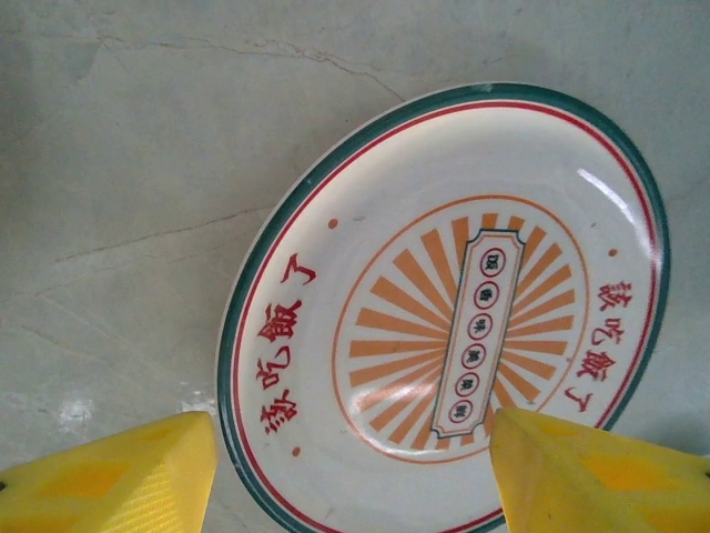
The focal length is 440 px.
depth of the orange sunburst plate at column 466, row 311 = 0.165 metres
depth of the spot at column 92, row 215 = 0.117 metres
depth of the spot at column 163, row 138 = 0.117 metres
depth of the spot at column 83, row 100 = 0.108 metres
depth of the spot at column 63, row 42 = 0.104 metres
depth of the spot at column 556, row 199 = 0.164 metres
